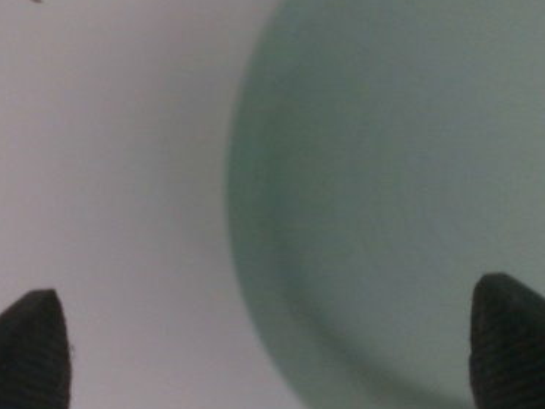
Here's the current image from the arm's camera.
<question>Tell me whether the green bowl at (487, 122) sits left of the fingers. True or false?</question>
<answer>False.</answer>
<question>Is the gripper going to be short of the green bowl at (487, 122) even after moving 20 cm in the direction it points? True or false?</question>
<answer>False.</answer>
